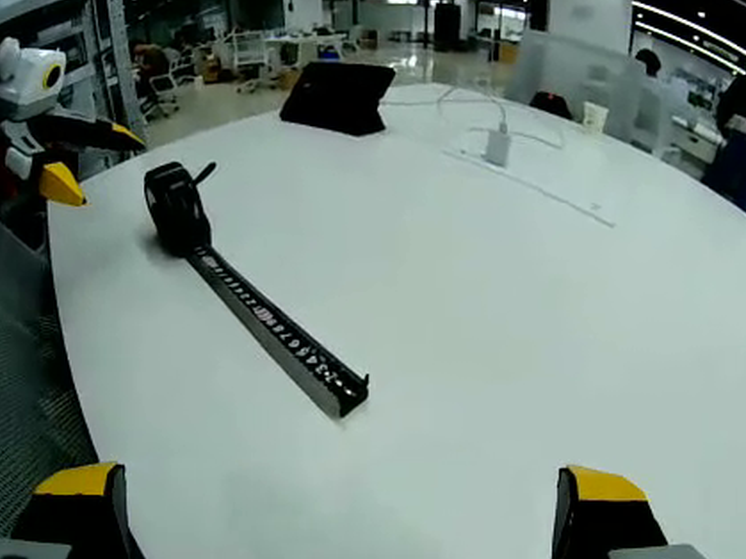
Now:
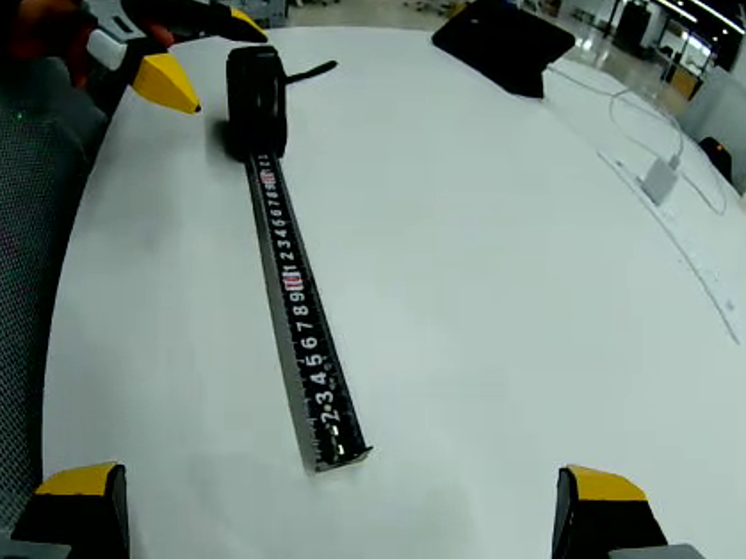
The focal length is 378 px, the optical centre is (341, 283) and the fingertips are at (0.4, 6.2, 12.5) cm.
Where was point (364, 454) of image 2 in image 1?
[366, 389]
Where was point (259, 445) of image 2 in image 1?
[285, 439]
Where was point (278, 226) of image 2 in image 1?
[235, 287]
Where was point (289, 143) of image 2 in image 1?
[212, 232]
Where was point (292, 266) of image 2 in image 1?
[259, 306]
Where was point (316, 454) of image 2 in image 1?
[334, 401]
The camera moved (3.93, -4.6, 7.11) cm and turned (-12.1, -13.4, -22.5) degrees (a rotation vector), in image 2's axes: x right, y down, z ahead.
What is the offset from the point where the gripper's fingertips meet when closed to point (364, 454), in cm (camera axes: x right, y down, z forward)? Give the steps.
Same point in image 1: (366, 389)
Lens distortion: too large to triangulate
Depth ≈ 15.3 cm
Right of the camera ≈ 1.0 cm
Down from the camera ≈ 7.5 cm
Offset = (right, down, depth) - fingertips = (1.0, 7.5, 15.3) - (0.4, 6.2, 12.5) = (0.6, 1.3, 2.8) cm
Is that point where the fingertips would close? no
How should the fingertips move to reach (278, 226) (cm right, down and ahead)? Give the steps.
Same point in image 1: (235, 287)
Lens distortion: small
With the camera's turn undone = (235, 287) rotated by (12.1, 13.4, 22.5) degrees = (344, 185)
Parallax in x = 344 - 278 = 66 px
Pixels from centre = 344 - 341 = 3 px
Depth = (focal length * move right - pixels from centre * move ahead) / parallax = (378 * 3.93 - 3 * 7.11) / 66 = (1485.54 - 21.33) / 66 = 1464.21 / 66 = 22.2 cm
Right of the camera = (x - centre x) * depth / focal length = (278 - 341) * 22.2 / 378 = -3.7 cm
Down from the camera = (y - centre y) * depth / focal length = (226 - 283) * 22.2 / 378 = -3.3 cm
Offset = (right, down, depth) - fingertips = (-3.7, -3.3, 22.2) - (0.4, 6.2, 12.5) = (-4.1, -9.5, 9.7) cm
Is that point where the fingertips would close? no
